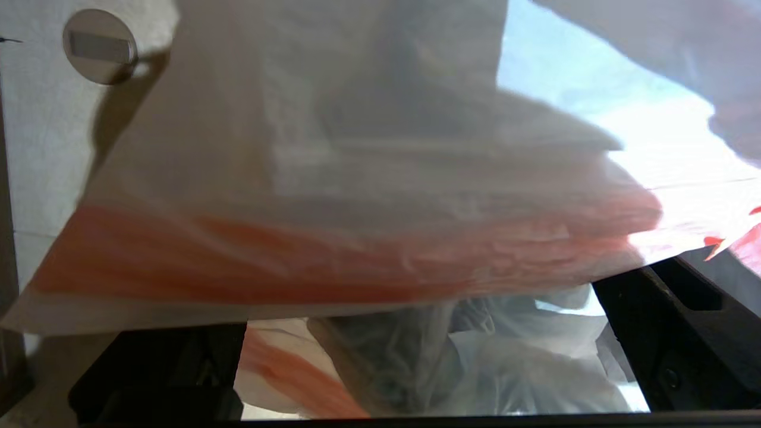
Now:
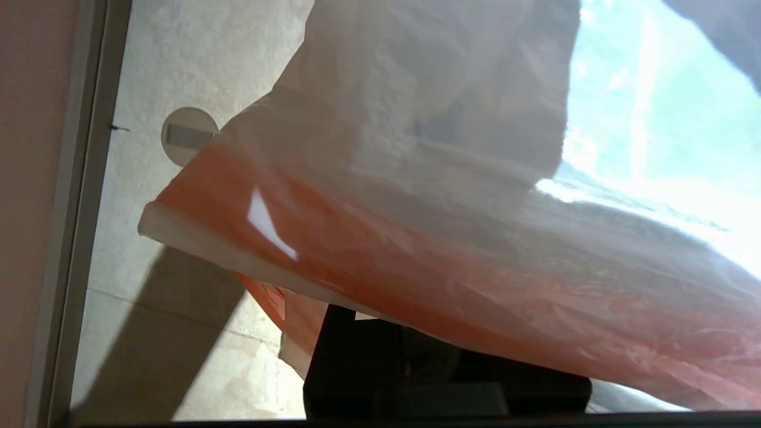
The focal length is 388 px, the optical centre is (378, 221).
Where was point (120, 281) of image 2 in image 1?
[52, 219]
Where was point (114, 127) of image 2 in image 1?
[2, 39]
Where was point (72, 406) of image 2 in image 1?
[27, 354]
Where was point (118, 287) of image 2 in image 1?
[50, 225]
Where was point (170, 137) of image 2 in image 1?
[76, 47]
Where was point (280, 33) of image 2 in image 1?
out of view
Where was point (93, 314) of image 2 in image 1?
[28, 258]
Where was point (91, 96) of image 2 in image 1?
out of view
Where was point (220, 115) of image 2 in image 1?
[131, 18]
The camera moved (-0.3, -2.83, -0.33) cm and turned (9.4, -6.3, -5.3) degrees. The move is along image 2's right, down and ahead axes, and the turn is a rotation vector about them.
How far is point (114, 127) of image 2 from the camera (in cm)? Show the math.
In image 1: (2, 39)
Lens distortion: small
Without the rotation = (2, 39) rotated by (-9.4, 6.3, 5.3) degrees = (109, 97)
Parallax in y = 97 - 127 = -30 px
Pixels from centre = 97 - 221 = -124 px
Depth = (focal length * move down - pixels from centre * move ahead) / parallax = (388 * (-2.83) - (-124) * (-0.33)) / (-30) = (-1098.04 - 40.92) / (-30) = -1138.96 / (-30) = 38.0 cm
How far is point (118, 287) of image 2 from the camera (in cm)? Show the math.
In image 1: (50, 225)
Lens distortion: small
Without the rotation = (50, 225) rotated by (-9.4, 6.3, 5.3) degrees = (113, 260)
Parallax in y = 260 - 287 = -27 px
Pixels from centre = 260 - 221 = 39 px
Depth = (focal length * move down - pixels from centre * move ahead) / parallax = (388 * (-2.83) - 39 * (-0.33)) / (-27) = (-1098.04 - (-12.87)) / (-27) = -1085.17 / (-27) = 40.2 cm
